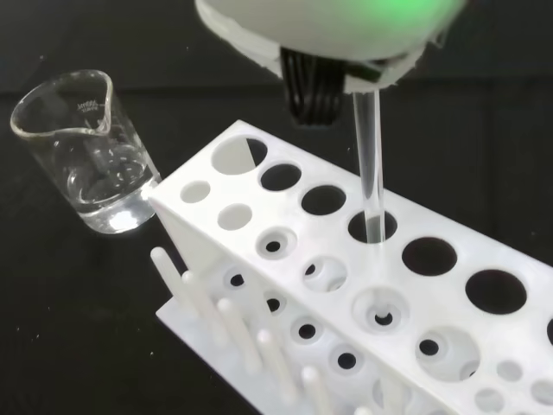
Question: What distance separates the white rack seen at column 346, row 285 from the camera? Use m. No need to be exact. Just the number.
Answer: 0.22

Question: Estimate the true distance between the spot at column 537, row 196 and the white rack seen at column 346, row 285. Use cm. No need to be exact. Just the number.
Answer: 19

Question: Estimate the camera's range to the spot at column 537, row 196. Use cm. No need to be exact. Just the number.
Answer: 34

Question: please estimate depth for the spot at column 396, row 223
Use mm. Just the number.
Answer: 233

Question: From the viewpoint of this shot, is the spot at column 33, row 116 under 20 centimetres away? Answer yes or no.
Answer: no

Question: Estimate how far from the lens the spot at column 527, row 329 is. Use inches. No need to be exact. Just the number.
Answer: 7

